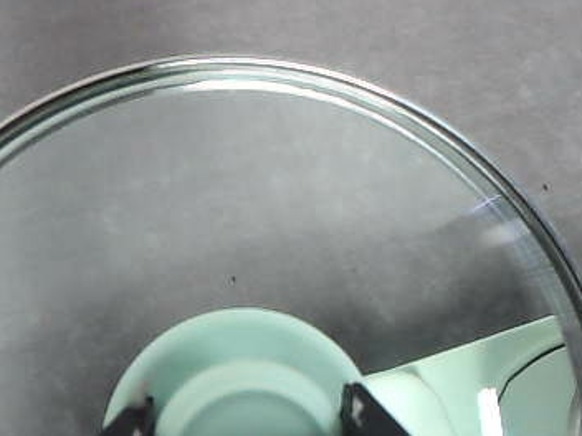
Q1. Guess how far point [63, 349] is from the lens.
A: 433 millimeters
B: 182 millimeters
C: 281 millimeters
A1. A: 433 millimeters

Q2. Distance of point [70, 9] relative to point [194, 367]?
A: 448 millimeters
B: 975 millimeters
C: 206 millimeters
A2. A: 448 millimeters

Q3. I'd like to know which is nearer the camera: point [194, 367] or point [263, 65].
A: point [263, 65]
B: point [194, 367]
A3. B: point [194, 367]

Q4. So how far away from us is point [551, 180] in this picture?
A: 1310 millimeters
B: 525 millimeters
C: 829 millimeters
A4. B: 525 millimeters

